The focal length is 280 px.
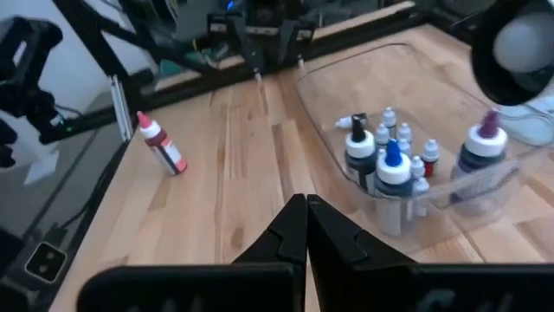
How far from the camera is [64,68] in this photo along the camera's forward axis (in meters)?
2.654

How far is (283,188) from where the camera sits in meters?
0.394

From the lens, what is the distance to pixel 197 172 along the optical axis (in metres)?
0.472

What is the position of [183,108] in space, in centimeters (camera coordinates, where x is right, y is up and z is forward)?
(-23.3, 11.5, 66.9)

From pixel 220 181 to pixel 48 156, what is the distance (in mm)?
2912

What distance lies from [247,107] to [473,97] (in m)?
0.401

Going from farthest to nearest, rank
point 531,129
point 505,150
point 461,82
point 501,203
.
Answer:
1. point 461,82
2. point 531,129
3. point 501,203
4. point 505,150

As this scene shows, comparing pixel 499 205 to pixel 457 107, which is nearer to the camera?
pixel 499 205

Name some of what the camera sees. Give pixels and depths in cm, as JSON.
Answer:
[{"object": "red bottle", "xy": [162, 144], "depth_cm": 44.2}]

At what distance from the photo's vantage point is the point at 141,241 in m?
0.391

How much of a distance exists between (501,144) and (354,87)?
33.2cm

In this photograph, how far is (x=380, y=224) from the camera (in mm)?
302

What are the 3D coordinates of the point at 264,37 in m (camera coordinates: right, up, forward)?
(-0.030, 0.206, 0.484)

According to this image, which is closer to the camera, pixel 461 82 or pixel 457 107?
pixel 457 107

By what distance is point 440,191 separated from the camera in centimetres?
21.3

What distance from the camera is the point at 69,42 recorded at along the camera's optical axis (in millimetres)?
2640

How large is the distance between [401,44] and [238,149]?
433mm

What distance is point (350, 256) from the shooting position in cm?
6.1
